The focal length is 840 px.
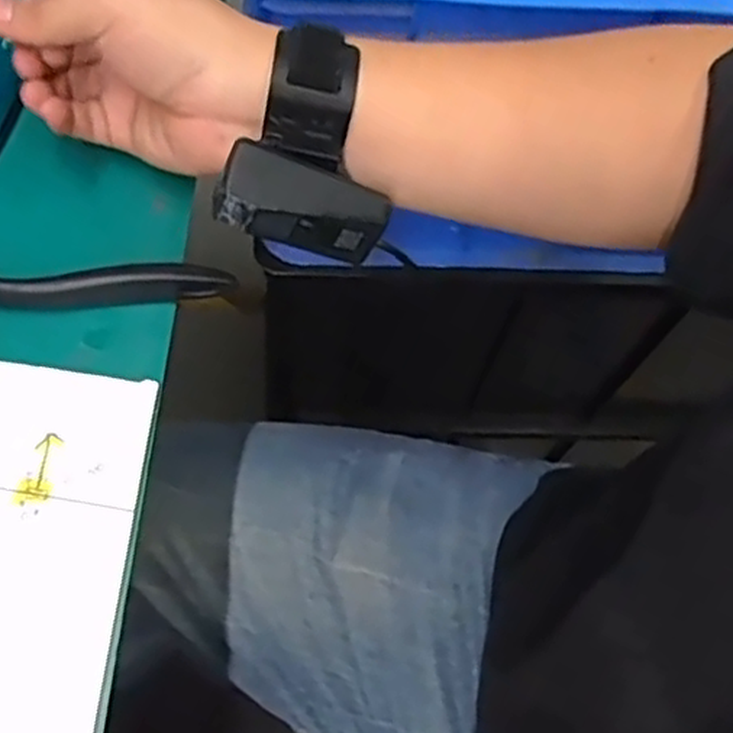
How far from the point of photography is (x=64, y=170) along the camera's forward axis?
16.79 inches

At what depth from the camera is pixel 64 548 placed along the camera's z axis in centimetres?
33.7

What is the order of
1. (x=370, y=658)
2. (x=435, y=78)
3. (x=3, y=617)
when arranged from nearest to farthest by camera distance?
(x=3, y=617) < (x=435, y=78) < (x=370, y=658)

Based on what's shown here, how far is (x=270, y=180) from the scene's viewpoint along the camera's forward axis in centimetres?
34.1

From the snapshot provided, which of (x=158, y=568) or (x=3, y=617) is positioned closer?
(x=3, y=617)

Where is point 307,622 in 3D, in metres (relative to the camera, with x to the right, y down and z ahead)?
(-0.038, 0.164, 0.523)

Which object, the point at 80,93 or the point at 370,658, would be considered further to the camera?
the point at 370,658

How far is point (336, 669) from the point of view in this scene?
51.5 centimetres

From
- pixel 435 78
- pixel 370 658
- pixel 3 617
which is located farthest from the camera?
pixel 370 658

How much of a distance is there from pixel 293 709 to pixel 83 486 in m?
0.266

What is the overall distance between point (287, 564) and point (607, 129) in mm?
317

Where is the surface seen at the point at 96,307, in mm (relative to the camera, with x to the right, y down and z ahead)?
(-124, -26, 385)

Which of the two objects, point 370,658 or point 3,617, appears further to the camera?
point 370,658

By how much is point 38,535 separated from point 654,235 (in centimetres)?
29.3

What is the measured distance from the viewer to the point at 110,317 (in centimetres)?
38.9

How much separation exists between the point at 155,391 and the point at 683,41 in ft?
0.865

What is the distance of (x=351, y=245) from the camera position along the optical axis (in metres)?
0.364

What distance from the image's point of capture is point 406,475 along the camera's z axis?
0.535 metres

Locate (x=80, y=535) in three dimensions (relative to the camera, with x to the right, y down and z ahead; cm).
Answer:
(-11.9, 7.1, 34.0)

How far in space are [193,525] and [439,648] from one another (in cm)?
18.0

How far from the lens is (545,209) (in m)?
0.386

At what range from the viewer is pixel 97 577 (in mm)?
334

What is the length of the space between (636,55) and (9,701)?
35.5cm
